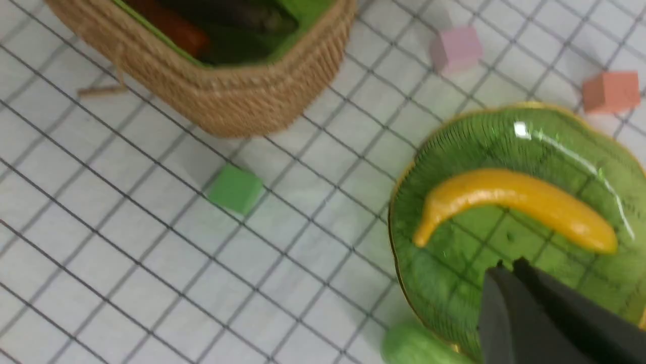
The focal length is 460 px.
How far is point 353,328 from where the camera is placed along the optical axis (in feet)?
1.315

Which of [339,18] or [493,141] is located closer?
[339,18]

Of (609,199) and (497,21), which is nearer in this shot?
(609,199)

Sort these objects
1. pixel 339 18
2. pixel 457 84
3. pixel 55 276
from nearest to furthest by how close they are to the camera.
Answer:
pixel 339 18, pixel 55 276, pixel 457 84

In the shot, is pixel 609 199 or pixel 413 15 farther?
pixel 413 15

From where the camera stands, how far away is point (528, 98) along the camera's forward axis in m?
0.456

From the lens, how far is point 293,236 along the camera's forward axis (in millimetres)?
415

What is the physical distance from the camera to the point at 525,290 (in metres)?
0.096

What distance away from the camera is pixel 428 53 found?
0.464 metres

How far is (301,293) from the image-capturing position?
1.327ft

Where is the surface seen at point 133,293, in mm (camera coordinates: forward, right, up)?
(396, -171, -89)

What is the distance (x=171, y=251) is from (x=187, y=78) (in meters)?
0.164

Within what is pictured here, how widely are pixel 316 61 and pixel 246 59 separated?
11.9 cm

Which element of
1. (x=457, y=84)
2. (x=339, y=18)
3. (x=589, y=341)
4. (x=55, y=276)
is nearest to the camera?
(x=589, y=341)

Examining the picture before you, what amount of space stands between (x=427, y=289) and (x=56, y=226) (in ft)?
1.082

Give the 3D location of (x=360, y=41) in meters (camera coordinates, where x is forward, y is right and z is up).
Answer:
(0.463, 0.028, 0.150)

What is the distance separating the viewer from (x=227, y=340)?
393mm

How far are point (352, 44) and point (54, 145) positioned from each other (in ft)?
0.969

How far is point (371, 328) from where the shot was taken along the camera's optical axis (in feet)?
1.318

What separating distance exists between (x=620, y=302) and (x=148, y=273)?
415 millimetres

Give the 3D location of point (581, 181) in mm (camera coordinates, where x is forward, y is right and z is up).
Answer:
(434, 234, 9)

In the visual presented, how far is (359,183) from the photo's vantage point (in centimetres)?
42.9

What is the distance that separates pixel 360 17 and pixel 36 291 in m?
0.393
